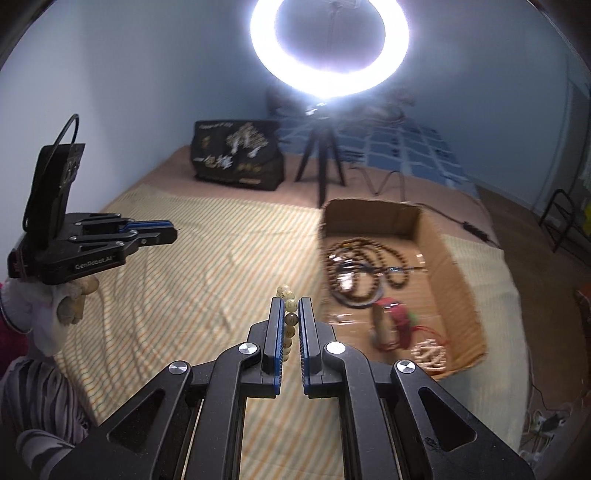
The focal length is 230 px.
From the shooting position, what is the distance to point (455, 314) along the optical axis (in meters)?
0.216

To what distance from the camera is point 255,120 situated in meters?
0.424

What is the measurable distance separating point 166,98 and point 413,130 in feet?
4.019

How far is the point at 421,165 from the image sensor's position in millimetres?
642

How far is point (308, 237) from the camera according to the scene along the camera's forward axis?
364mm

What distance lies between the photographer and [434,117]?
114.4cm

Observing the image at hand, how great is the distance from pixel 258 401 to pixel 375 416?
195 millimetres

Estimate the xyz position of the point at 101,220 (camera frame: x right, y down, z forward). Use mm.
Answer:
(-191, -25, 169)

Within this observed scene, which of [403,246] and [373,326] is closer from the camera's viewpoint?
[373,326]

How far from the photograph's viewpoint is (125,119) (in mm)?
449

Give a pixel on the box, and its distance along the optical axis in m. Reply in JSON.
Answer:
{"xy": [458, 295], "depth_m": 0.220}

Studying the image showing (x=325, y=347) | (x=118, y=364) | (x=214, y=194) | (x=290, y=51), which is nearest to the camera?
(x=325, y=347)

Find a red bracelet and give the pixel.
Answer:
(395, 317)

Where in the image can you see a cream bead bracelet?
(288, 306)

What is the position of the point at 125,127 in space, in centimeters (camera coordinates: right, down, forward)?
(-47.7, -34.1, 46.2)

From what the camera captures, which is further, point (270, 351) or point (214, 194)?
point (214, 194)

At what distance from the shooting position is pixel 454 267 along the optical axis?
0.772 feet

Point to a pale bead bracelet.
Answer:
[428, 354]

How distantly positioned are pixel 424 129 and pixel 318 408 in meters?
1.537

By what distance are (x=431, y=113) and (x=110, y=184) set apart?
176.6 centimetres

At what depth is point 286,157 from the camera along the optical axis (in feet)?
2.046
